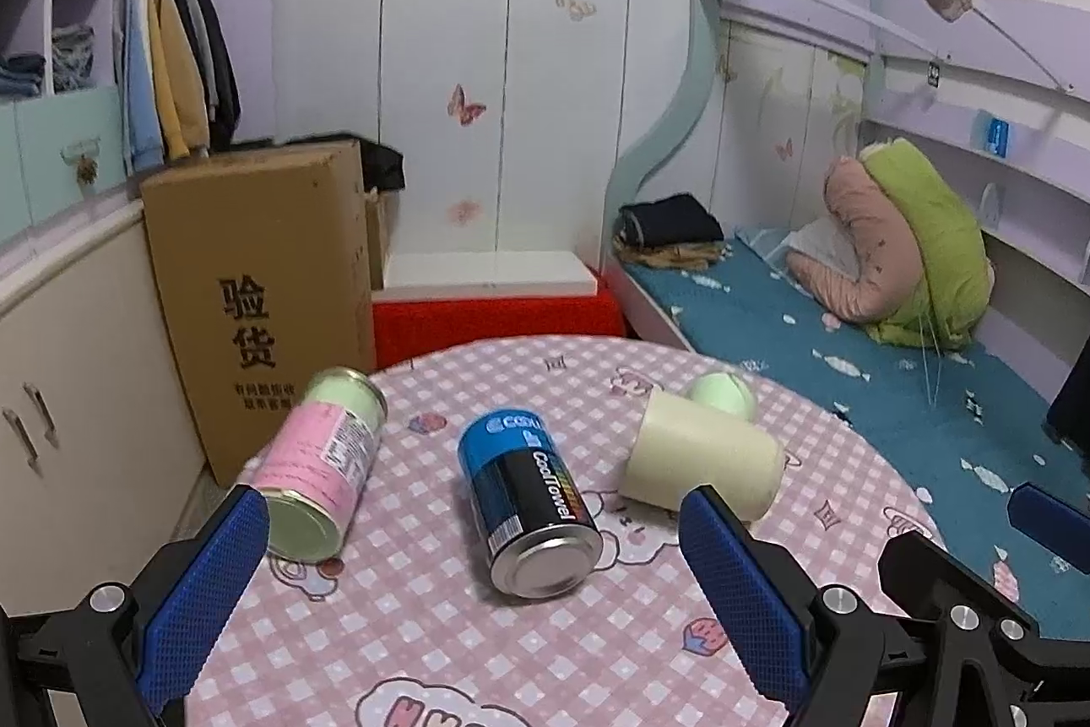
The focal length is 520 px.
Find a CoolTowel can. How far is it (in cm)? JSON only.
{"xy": [536, 525], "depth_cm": 25.5}
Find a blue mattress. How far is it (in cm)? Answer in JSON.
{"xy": [718, 316], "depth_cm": 126.4}
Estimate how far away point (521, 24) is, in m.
1.418
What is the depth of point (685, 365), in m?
0.515
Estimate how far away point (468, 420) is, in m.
0.439
